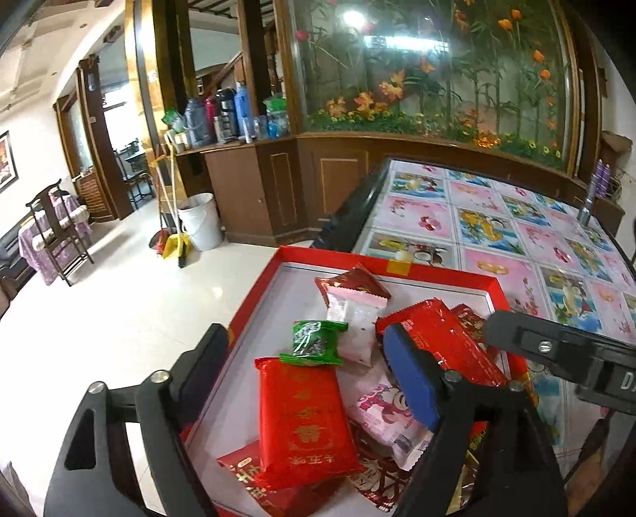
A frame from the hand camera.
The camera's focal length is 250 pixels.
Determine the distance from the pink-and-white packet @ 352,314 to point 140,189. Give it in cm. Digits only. 426.5
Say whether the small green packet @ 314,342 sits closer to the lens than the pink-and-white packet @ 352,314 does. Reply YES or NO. YES.
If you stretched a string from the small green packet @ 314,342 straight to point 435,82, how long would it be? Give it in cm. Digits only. 142.6
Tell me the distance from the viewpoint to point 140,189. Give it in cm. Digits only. 322.4
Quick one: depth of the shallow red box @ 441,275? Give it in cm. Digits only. 23.9
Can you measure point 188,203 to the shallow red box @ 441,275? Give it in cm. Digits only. 190.7
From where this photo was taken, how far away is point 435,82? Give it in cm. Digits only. 90.6
